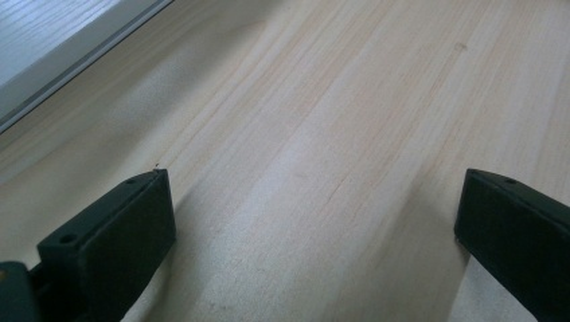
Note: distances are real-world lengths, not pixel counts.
**Question:** How much is the distance from the spot at pixel 249,281 to the spot at pixel 74,125?
**Answer:** 0.093 m.

**Question:** How much is the distance from the spot at pixel 180,82 to the spot at pixel 428,66?
**Answer:** 0.110 m.

**Question:** How much is the distance from the spot at pixel 219,145 to the spot at pixel 339,103?
**Answer:** 0.052 m.

